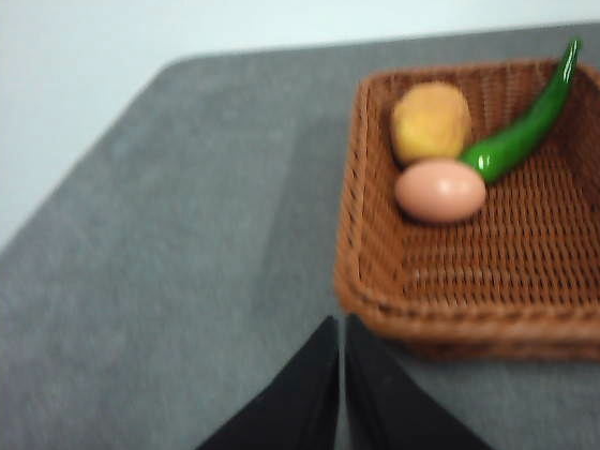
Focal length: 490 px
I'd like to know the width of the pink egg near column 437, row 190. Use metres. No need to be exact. ~0.06 metres.
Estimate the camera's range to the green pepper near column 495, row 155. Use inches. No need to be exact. ~14 inches.
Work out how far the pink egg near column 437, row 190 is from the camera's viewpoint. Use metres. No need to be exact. ~0.31 metres.
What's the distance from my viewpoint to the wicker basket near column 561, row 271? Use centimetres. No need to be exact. ~29 centimetres.
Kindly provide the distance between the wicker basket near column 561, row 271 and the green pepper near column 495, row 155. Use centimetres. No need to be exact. ~10 centimetres.
